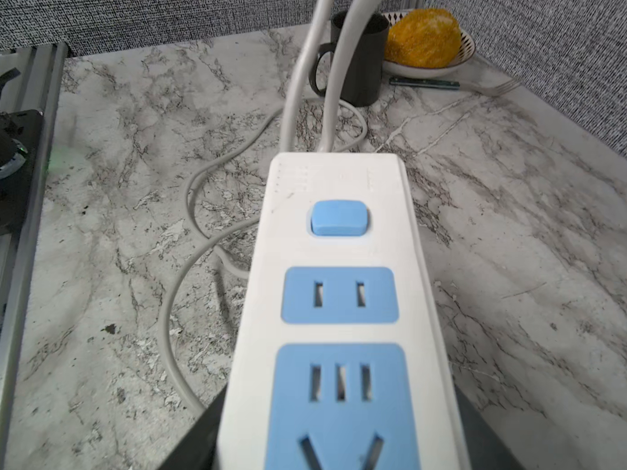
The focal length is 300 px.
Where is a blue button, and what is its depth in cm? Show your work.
Pixel: (339, 218)
Edges: (311, 218), (367, 218)
Apparent span = 367 - 311 = 56 px
True span: about 2.0 cm
Distance from the camera = focal length * true span / apparent span = 300 * 2.0 / 56 = 10.7 cm
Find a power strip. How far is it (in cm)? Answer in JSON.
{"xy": [341, 418], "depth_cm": 7.7}
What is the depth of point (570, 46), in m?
0.466
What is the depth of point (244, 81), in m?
0.511
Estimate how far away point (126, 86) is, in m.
0.486
